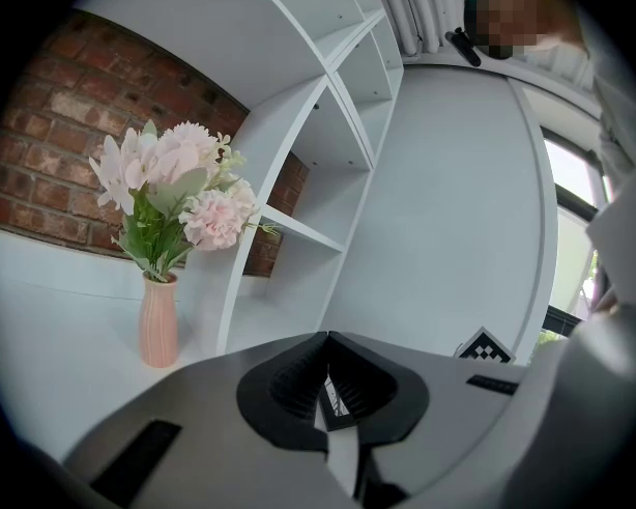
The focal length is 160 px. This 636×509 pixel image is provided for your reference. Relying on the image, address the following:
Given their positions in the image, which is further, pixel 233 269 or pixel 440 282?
pixel 440 282

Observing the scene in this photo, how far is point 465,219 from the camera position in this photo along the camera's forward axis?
1.644 feet

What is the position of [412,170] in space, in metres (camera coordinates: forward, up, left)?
(0.650, 0.423, -0.471)

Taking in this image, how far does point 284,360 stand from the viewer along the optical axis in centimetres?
6.9

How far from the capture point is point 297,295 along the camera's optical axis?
0.458 metres

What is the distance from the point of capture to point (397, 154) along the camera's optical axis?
2.301ft

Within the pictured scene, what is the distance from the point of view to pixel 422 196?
61.5 centimetres

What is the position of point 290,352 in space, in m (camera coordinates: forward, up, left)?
(0.077, -0.054, 0.015)

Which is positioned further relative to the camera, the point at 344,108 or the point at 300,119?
the point at 344,108

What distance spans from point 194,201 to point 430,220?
77.0 cm

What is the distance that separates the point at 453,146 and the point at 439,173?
7.90 inches

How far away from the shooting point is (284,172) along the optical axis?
54.7 centimetres

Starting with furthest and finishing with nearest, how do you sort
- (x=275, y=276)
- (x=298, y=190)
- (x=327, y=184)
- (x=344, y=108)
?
(x=298, y=190), (x=275, y=276), (x=327, y=184), (x=344, y=108)

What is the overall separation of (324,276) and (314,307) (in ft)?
0.303

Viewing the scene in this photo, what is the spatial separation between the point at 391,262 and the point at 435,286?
21.6 cm

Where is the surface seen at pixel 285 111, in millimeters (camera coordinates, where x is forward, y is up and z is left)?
(198, 230, 55)

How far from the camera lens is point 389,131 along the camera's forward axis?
740 mm

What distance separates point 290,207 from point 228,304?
517mm

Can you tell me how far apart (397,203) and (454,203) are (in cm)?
26.3

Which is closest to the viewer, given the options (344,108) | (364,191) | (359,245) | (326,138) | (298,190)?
(344,108)

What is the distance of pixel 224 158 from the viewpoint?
11.8 centimetres

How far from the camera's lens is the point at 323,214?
458 mm
